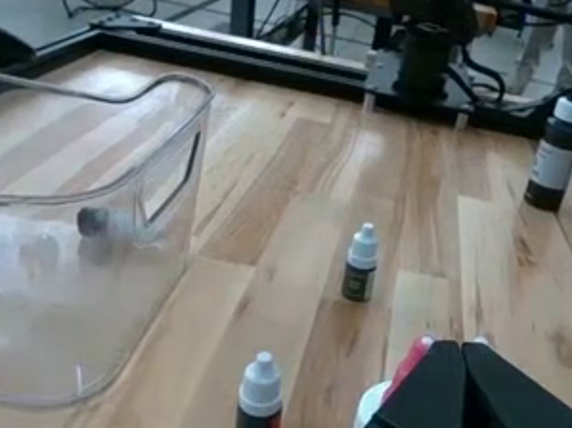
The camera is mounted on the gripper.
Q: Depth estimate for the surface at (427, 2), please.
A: Depth: 0.634 m.
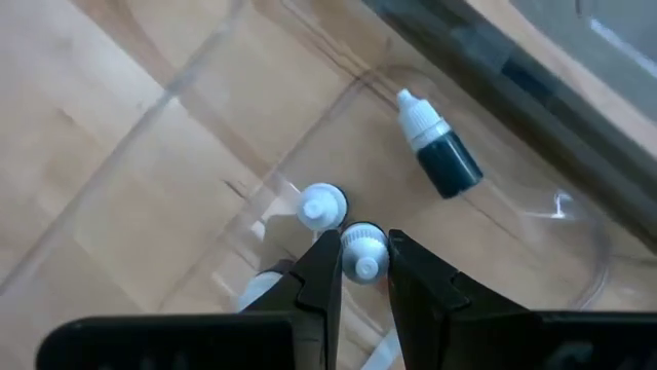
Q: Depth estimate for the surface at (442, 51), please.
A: Depth: 0.152 m.
